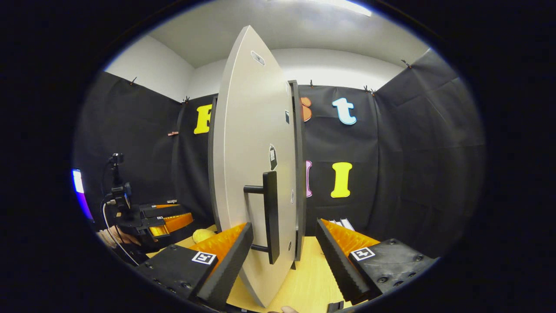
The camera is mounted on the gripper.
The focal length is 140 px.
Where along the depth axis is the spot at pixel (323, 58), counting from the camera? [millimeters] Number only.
1119

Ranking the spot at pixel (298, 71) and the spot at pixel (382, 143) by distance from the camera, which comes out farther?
spot at pixel (298, 71)

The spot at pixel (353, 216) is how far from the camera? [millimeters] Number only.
921

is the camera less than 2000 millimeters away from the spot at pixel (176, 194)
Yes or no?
Yes.

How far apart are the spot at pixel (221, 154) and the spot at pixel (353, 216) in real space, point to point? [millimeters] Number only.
1154

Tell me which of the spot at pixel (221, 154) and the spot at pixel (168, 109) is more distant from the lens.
spot at pixel (168, 109)

